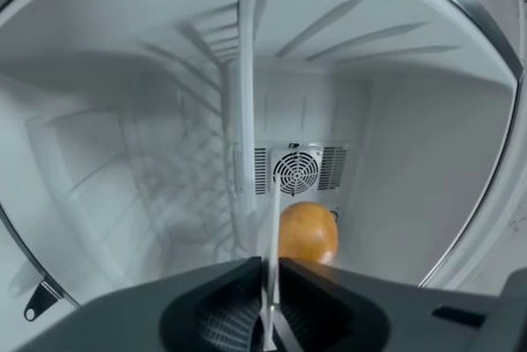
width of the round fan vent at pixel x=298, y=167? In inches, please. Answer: About 3.3 inches.
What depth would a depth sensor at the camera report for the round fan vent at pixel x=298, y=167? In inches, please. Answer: Maybe 12.0 inches.
